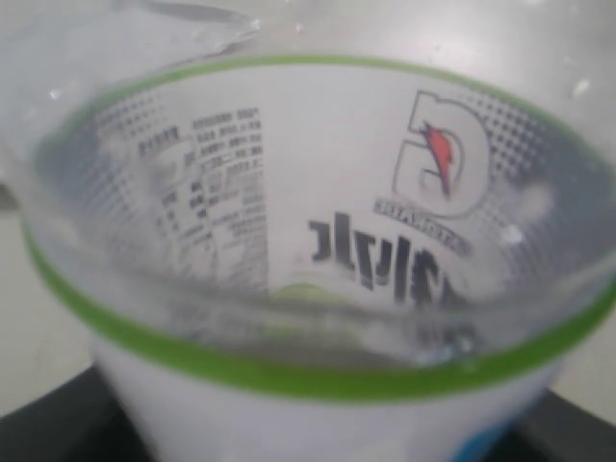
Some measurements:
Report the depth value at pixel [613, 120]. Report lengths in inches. 12.1in.
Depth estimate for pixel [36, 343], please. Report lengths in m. 0.197m.
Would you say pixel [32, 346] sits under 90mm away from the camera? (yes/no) No.
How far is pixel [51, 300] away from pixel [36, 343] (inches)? 0.8in.
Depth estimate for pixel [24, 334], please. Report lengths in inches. 7.8in.
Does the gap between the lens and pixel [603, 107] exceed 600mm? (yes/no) No.
